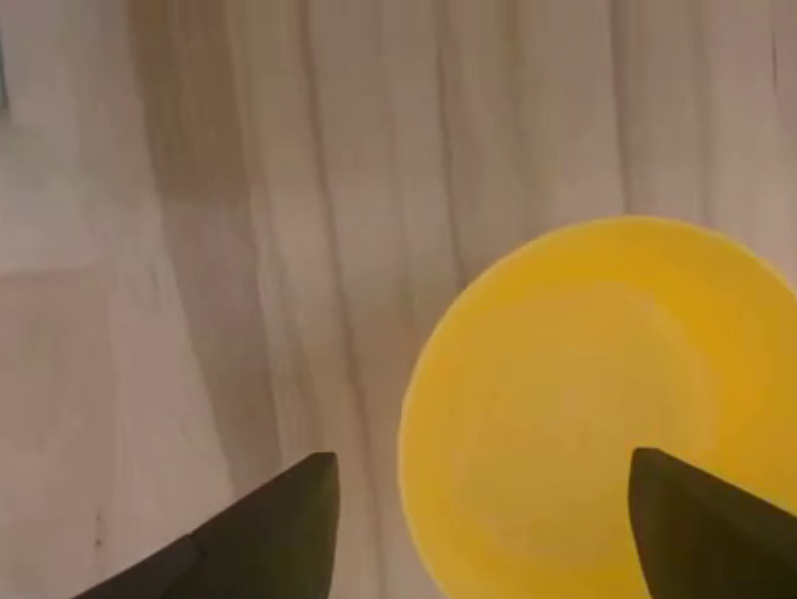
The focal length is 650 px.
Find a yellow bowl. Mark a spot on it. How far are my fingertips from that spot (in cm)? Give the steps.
Where the fingertips would meet: at (491, 476), depth ≈ 10.9 cm
Yellow bowl: at (631, 340), depth ≈ 20.7 cm
Forward = object depth − fingertip depth = 20.7 − 10.9 = 9.8 cm
Right of the fingertips ≈ 5.4 cm
Down from the fingertips ≈ -2.6 cm
Distance = √(forward² + right² + down²) = √(9.8² + 5.4² + (-2.6)²) = 11.5 cm
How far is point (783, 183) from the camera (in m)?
0.212
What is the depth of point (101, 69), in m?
0.188
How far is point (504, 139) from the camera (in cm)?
20.1
